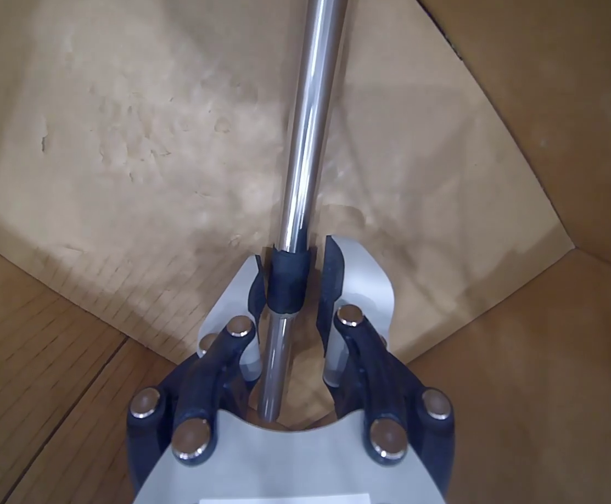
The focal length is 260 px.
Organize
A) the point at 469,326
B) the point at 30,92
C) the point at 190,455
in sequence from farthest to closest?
the point at 469,326 → the point at 30,92 → the point at 190,455

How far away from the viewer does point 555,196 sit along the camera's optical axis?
123mm

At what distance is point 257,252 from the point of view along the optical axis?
141 mm

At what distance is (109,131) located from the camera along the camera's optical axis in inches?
4.37

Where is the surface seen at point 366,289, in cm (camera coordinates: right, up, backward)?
(2.2, -1.4, -9.6)

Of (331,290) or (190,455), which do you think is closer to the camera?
(190,455)

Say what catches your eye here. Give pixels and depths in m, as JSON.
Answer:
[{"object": "shiny metal rod", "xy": [314, 119], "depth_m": 0.103}]

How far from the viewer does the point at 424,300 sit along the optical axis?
156 millimetres

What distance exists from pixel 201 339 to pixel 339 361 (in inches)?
1.75

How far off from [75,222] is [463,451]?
0.713 ft

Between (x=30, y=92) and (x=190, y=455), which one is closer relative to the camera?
(x=190, y=455)

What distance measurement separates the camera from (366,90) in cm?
10.6

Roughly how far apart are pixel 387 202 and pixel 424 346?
0.101 metres

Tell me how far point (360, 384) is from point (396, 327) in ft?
0.338

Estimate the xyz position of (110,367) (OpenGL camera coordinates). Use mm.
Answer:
(-106, -63, -142)

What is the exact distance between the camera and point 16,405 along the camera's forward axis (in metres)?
0.103

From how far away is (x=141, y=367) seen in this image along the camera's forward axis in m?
0.154

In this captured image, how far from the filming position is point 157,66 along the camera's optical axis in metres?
0.101
